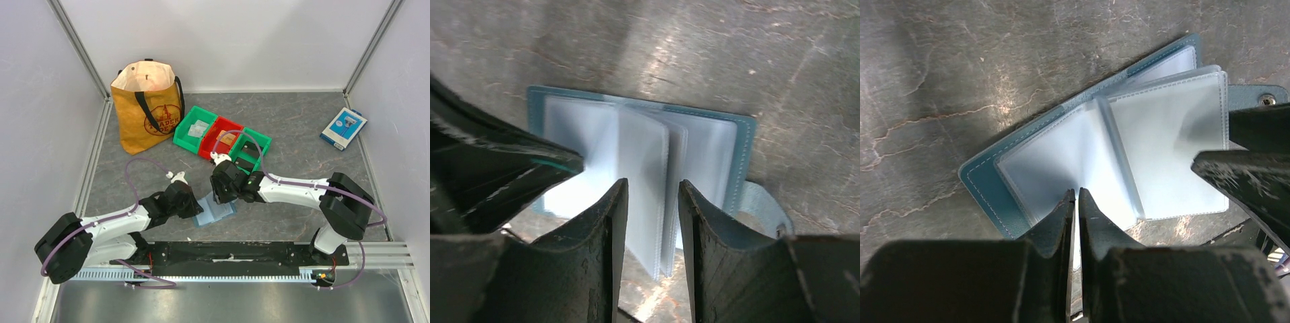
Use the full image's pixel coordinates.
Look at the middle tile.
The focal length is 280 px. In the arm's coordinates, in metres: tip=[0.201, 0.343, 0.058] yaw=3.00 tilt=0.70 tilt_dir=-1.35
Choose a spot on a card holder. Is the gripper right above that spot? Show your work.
Card holder: at (643, 152)
Going straight down, the gripper lands at: (657, 179)
Error right in the image ~ -0.012 m
Error up in the image ~ 0.012 m
Image right, in the arm's axes = (cos(yaw), sin(yaw)) = (cos(3.00), sin(3.00)) = (-0.990, 0.141)
Image up, in the arm's axes = (-sin(yaw), cos(yaw)) = (-0.141, -0.990)
Move = error right * image right + error up * image up = -0.012 * (-0.990, 0.141) + 0.012 * (-0.141, -0.990) = (0.010, -0.014) m
Goal = tip + move = (0.201, 0.343) + (0.010, -0.014) = (0.211, 0.329) m
Length of the move = sqrt(0.010**2 + (-0.014)**2) = 0.017 m
Lined up (within 0.02 m)? 0.017 < 0.02, so yes
